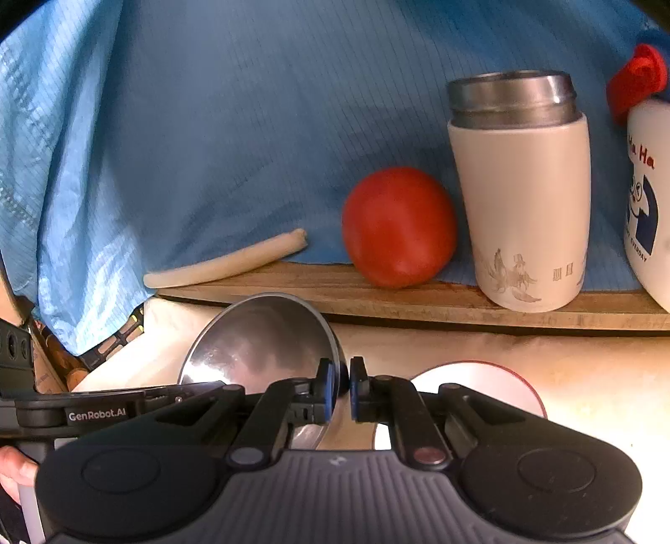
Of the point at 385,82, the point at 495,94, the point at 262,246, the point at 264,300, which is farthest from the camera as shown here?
the point at 262,246

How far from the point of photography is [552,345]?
16.5 cm

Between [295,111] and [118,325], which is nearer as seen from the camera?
[295,111]

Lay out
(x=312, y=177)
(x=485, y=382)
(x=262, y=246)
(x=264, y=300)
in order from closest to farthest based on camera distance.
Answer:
(x=485, y=382), (x=264, y=300), (x=312, y=177), (x=262, y=246)

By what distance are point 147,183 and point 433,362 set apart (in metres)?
0.335

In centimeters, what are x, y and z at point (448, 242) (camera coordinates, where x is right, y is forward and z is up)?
(6.1, 16.4, 2.6)

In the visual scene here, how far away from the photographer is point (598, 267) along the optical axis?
125mm

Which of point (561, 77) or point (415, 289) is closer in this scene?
point (561, 77)

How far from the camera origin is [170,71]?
18.3 centimetres

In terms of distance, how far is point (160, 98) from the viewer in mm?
207

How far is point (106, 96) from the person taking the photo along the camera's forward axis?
0.684 ft

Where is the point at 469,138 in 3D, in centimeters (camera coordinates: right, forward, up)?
(4.9, 10.0, 5.8)

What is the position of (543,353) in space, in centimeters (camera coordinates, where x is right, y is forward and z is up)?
(13.2, 16.7, -4.1)

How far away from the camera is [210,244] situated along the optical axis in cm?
32.2

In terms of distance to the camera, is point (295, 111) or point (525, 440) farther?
point (295, 111)

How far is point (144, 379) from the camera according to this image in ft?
1.092

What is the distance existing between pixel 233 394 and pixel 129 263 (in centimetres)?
35.8

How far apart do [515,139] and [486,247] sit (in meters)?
0.059

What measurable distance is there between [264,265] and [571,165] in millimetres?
247

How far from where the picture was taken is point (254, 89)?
0.176 m

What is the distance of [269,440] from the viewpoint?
6.1 cm

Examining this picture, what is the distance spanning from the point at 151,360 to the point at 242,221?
234 mm

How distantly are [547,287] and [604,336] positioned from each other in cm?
7.8
